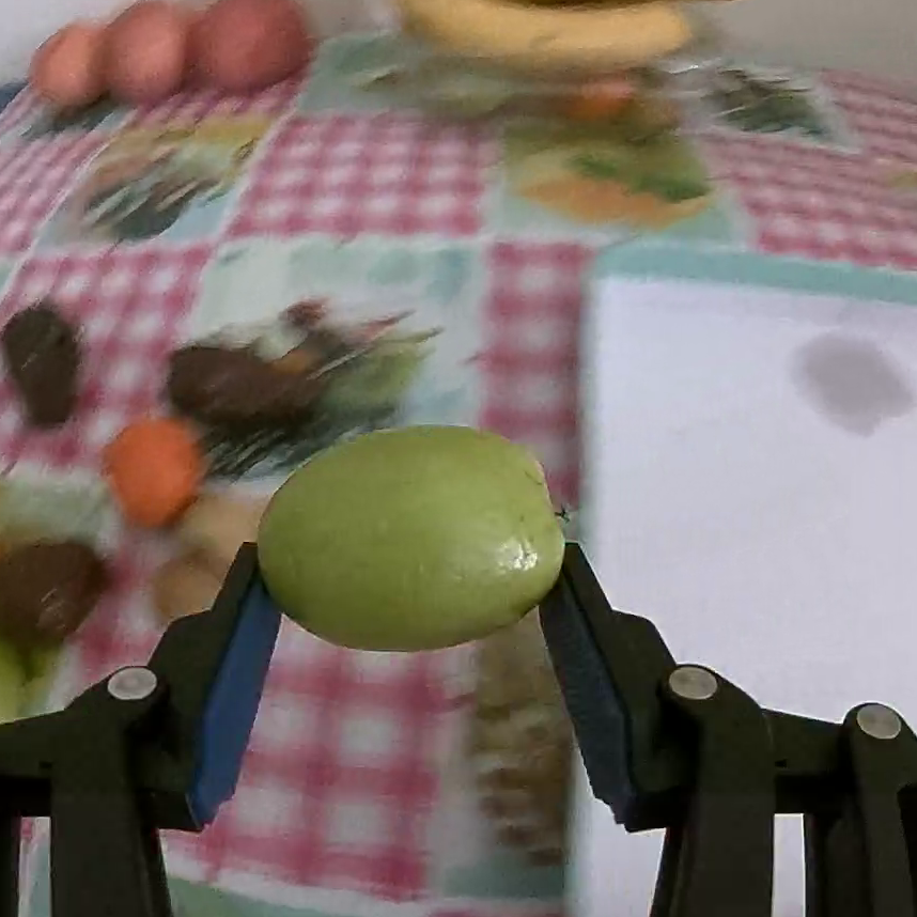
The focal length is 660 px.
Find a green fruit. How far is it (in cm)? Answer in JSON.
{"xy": [409, 537], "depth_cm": 9.5}
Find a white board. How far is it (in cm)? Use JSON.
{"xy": [843, 503], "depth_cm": 18.6}
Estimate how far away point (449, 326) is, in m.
0.25
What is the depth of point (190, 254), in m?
0.29
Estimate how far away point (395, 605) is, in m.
0.10
